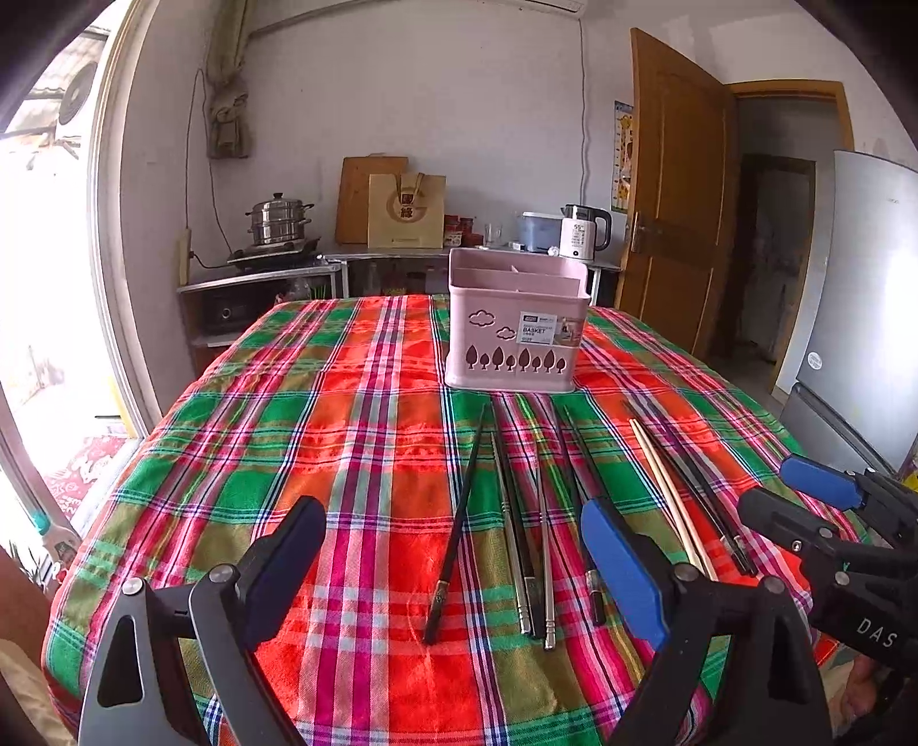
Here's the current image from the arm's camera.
<question>Determine whether the plaid cloth at (330,402) is down or up from the paper bag at (406,203) in the image. Answer in JSON.</question>
<answer>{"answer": "down"}</answer>
<question>So in this shot, is the plaid cloth at (330,402) right or left of the pink divided chopstick basket at (517,309)? Answer in JSON.</question>
<answer>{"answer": "left"}</answer>
<question>Can you confirm whether the pink divided chopstick basket at (517,309) is wider than 0.069 m? Answer in JSON.</question>
<answer>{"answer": true}</answer>
<question>Relative to the plaid cloth at (330,402), is the paper bag at (406,203) farther from or closer to the camera? Answer in JSON.</question>
<answer>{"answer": "farther"}</answer>
<question>Hey, how would you shift the pink divided chopstick basket at (517,309) so it ends up where the paper bag at (406,203) is? Use the camera's left/right, up/down and forward/back. In metres, please. Positive means right and down and forward. Answer in JSON.</question>
<answer>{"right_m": -0.255, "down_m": -0.702, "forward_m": 0.905}</answer>
